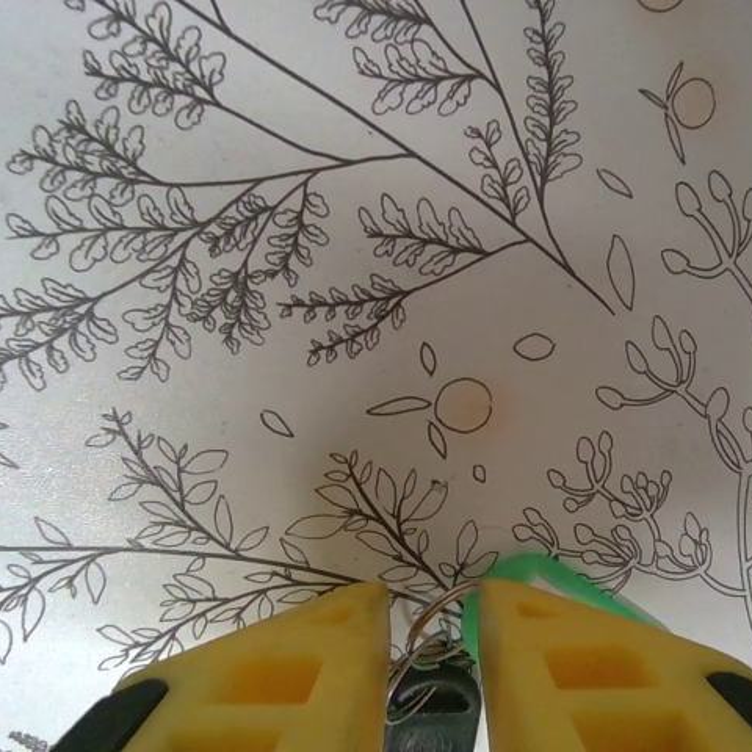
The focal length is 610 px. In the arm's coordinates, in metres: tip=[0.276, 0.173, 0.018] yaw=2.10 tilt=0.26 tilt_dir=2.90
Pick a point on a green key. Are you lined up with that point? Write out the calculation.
Green key: pixel (556, 574)
Going straight down, the gripper lands at: (425, 580)
Error right in the image ≈ 0.022 m
Error up in the image ≈ -0.001 m
Image right, in the arm's axes = (cos(yaw), sin(yaw)) = (cos(2.10), sin(2.10)) = (-0.505, 0.863)
Image up, in the arm's axes = (-sin(yaw), cos(yaw)) = (-0.863, -0.505)
Move = error right × image right + error up × image up = 0.022 × (-0.505, 0.863) + (-0.001) × (-0.863, -0.505) = (-0.010, 0.019) m
Target = tip + move = (0.276, 0.173) + (-0.010, 0.019) = (0.266, 0.192) m
Distance to move = √((-0.010)² + 0.019²) = 0.021 m
Lined up (within 0.02 m)? 0.021 ≥ 0.02, so no
